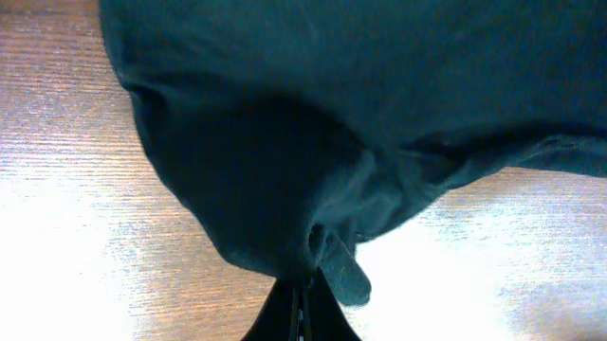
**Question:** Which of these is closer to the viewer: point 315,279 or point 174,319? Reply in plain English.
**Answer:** Point 315,279.

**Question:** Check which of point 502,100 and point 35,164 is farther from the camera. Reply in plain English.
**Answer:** Point 502,100 is more distant.

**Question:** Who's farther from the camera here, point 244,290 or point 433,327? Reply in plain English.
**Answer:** Looks like point 433,327.

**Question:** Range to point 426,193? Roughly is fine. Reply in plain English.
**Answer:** About 20 centimetres.

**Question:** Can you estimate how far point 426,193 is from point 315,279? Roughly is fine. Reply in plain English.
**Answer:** My estimate is 14 centimetres.

